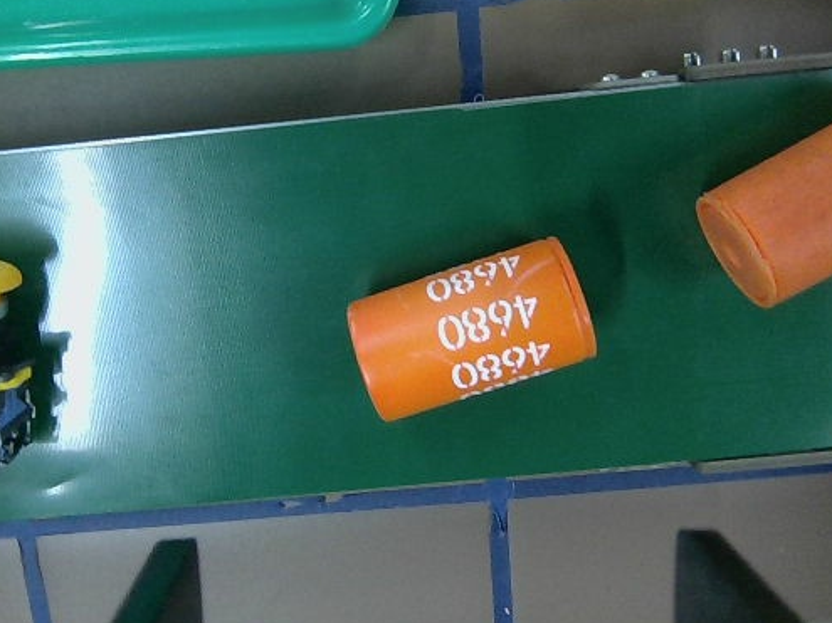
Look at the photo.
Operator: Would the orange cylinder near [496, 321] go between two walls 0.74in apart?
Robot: no
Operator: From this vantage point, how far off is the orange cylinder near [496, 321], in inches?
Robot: 10.4in
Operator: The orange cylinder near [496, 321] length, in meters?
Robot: 0.079m
